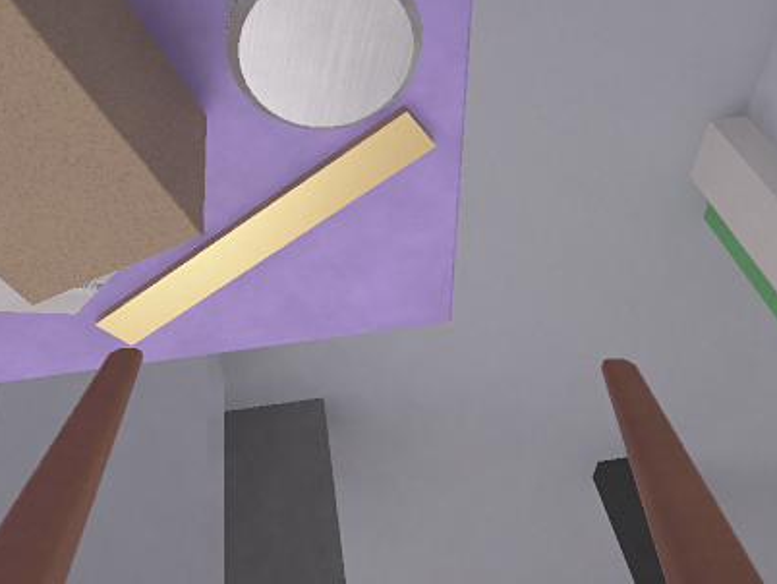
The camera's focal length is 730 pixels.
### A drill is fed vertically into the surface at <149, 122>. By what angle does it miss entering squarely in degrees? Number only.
90

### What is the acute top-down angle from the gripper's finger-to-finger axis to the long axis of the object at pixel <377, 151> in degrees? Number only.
36

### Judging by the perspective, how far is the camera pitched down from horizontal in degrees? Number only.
42

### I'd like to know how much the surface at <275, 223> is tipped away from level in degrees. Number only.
0

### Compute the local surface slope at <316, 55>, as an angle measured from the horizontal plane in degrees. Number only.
0

